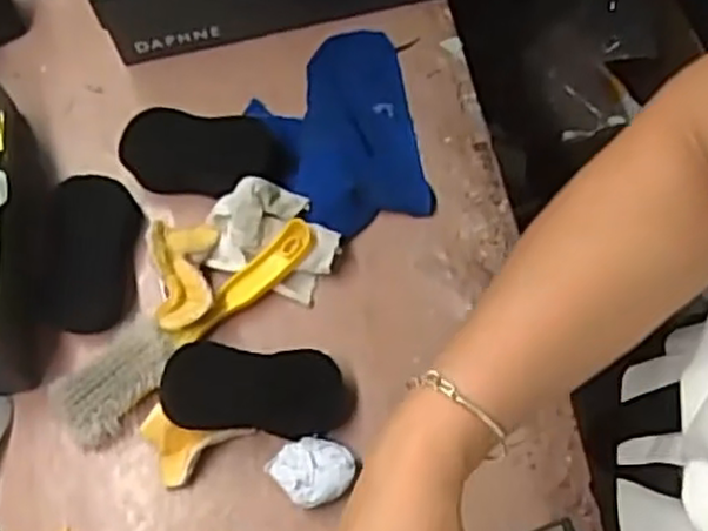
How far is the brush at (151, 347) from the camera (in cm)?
66.1
